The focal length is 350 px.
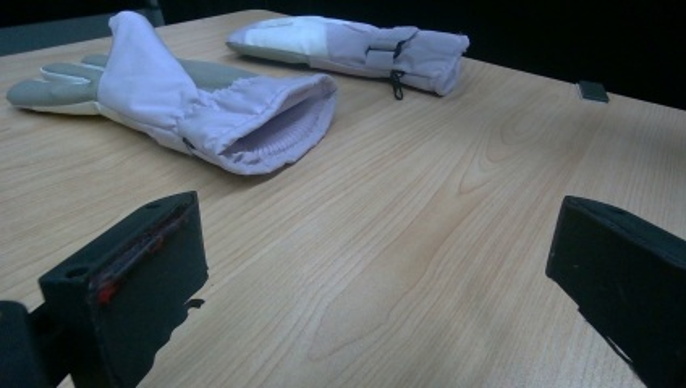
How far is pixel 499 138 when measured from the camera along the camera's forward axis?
260 mm

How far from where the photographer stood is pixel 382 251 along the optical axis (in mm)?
171

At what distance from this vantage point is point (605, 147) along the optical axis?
0.833ft

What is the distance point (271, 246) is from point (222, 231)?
1.09 inches

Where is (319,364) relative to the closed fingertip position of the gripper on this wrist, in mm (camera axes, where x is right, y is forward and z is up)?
(-18, 13, -54)

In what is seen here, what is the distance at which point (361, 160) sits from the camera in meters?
0.23

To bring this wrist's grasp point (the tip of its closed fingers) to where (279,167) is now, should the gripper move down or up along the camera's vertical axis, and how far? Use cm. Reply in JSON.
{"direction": "up", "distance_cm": 2.4}

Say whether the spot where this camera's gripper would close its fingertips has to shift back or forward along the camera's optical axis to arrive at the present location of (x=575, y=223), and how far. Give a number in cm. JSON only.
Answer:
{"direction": "back", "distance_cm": 3.4}

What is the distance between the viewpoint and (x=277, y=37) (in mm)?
348

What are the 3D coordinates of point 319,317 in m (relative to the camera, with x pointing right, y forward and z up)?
(-0.010, 0.141, -0.050)

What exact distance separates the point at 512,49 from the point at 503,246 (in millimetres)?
334

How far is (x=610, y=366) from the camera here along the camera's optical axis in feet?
0.43

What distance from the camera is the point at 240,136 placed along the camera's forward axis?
0.634 ft

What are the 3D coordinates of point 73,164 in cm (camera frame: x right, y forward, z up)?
(-17.0, 21.9, 1.9)

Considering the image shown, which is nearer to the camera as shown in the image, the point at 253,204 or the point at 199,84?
the point at 253,204

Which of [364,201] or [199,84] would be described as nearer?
[364,201]

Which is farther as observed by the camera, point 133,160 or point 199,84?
point 199,84

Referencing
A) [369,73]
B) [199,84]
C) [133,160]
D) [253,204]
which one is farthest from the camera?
[369,73]

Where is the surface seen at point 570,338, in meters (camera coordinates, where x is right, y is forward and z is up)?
(0.090, 0.138, -0.057)

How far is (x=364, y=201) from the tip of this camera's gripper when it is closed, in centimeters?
8.7

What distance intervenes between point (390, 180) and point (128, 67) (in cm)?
19.2

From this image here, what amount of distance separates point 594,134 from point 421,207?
0.17 m

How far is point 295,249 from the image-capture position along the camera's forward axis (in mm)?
170

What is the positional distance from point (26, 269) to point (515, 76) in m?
0.41

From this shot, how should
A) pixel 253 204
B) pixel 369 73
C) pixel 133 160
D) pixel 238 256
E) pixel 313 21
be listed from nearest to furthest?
pixel 238 256, pixel 253 204, pixel 133 160, pixel 369 73, pixel 313 21

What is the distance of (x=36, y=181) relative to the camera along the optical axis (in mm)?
205

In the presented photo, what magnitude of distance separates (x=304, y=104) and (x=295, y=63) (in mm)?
151
